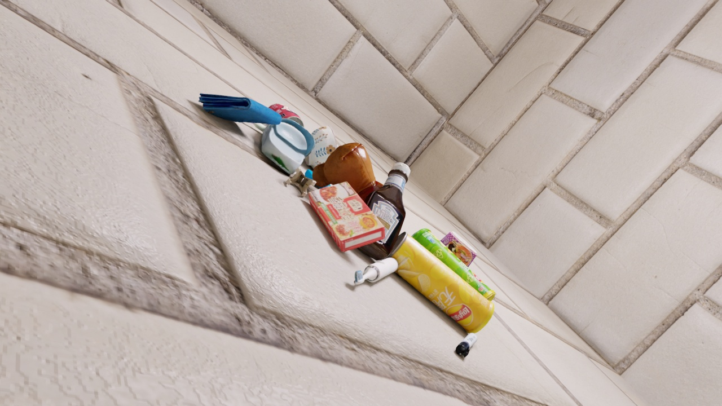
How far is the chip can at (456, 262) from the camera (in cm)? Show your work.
Edge pixels: (417, 231), (494, 296)
True size across the view ≈ 22.3 cm
Size in pixels = sqrt((494 - 417)^2 + (296 - 231)^2) = 101 px
Focal length ≈ 520 px
Distance from the camera = focal length * true size / size in pixels = 520 * 22.3 / 101 = 114.8 cm
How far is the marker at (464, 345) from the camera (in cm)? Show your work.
Edge pixels: (473, 332), (458, 355)
True size across the view ≈ 4.4 cm
Size in pixels = sqrt((473 - 458)^2 + (355 - 332)^2) = 27 px
Distance from the camera = focal length * true size / size in pixels = 520 * 4.4 / 27 = 84.7 cm
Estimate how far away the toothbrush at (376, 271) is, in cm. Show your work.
Edge pixels: (353, 283), (396, 261)
True size across the view ≈ 7.3 cm
Size in pixels = sqrt((396 - 353)^2 + (283 - 261)^2) = 48 px
Distance from the camera = focal length * true size / size in pixels = 520 * 7.3 / 48 = 79.1 cm
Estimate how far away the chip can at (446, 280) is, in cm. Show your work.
Edge pixels: (394, 248), (487, 323)
True size across the view ≈ 21.6 cm
Size in pixels = sqrt((487 - 394)^2 + (323 - 248)^2) = 119 px
Distance from the camera = focal length * true size / size in pixels = 520 * 21.6 / 119 = 94.4 cm
